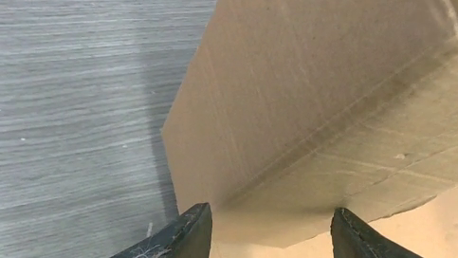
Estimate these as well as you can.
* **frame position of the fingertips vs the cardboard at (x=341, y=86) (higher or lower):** lower
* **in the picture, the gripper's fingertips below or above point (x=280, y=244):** above
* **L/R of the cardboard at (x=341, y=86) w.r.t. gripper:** right
